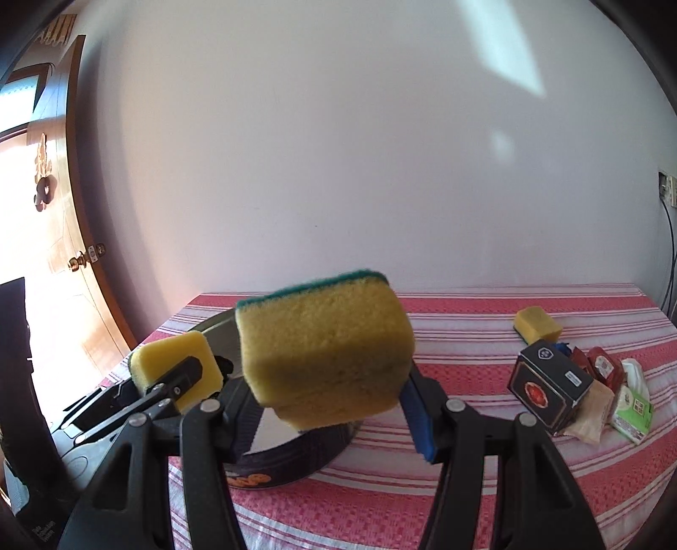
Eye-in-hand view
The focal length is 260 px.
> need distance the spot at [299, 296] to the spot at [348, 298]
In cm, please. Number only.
1.7
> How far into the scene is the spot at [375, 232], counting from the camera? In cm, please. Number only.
46.2
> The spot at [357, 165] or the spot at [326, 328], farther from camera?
spot at [357, 165]
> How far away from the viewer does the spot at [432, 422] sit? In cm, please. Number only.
6.9
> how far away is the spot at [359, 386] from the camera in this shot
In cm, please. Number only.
8.8
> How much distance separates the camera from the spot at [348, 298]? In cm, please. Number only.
8.6
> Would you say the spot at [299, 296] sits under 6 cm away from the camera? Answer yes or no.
no
